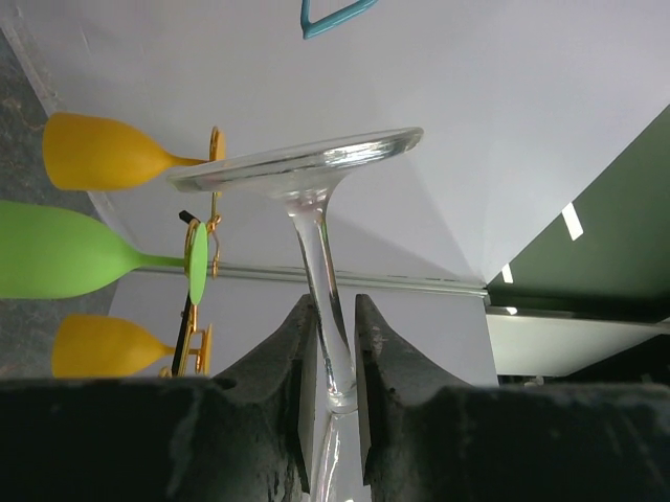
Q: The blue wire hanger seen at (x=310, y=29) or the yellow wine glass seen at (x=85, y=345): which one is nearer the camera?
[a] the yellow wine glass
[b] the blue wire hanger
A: b
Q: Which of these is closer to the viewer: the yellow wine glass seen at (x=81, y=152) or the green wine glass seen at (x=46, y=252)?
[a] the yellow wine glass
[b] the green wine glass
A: b
